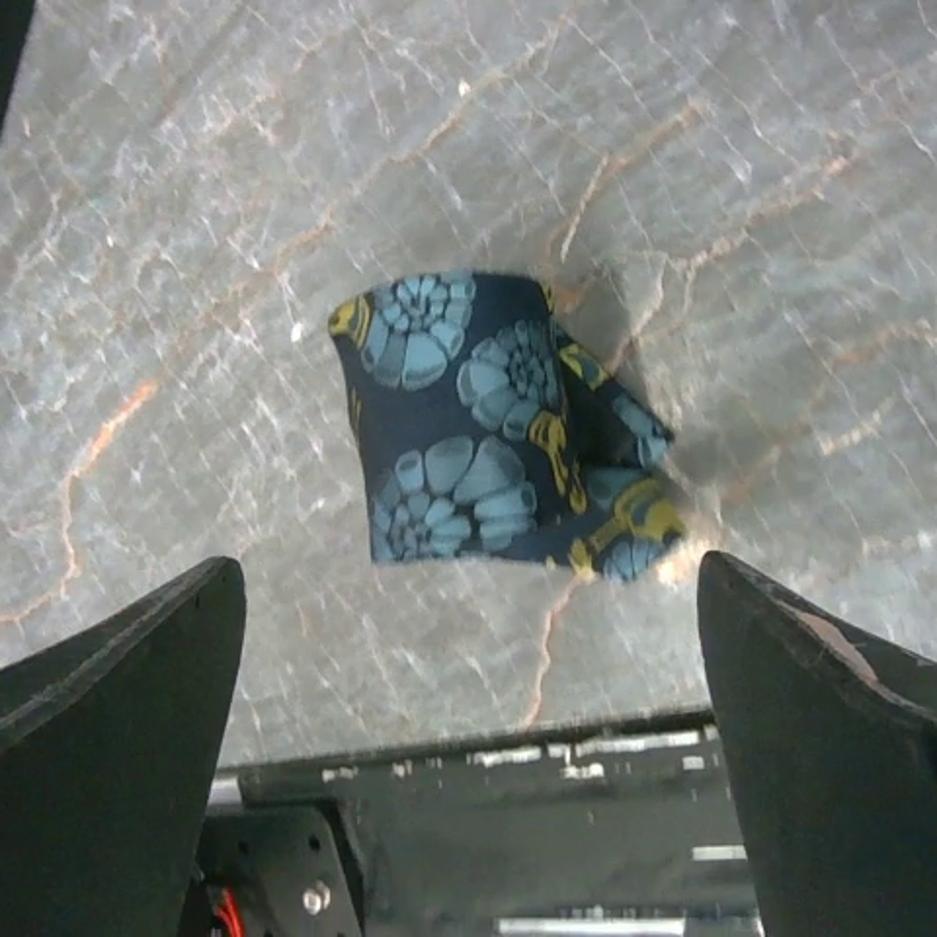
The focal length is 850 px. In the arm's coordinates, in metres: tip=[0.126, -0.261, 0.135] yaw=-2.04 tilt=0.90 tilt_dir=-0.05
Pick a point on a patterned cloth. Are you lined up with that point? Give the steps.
Patterned cloth: pixel (508, 440)
Going straight down, the gripper lands at: (647, 501)
Offset right in the image: about -0.019 m
Offset up in the image: about 0.020 m
Image right, in the arm's axes = (cos(yaw), sin(yaw)) = (cos(-2.04), sin(-2.04)) = (-0.452, -0.892)
Image up, in the arm's axes = (-sin(yaw), cos(yaw)) = (0.892, -0.452)
Move = offset right * image right + offset up * image up = -0.019 * (-0.452, -0.892) + 0.020 * (0.892, -0.452) = (0.026, 0.008) m
Goal = tip + move = (0.126, -0.261) + (0.026, 0.008) = (0.152, -0.253) m
Length of the move = sqrt(0.026^2 + 0.008^2) = 0.027 m
Lined up (within 0.02 m)? 0.027 >= 0.02, so no
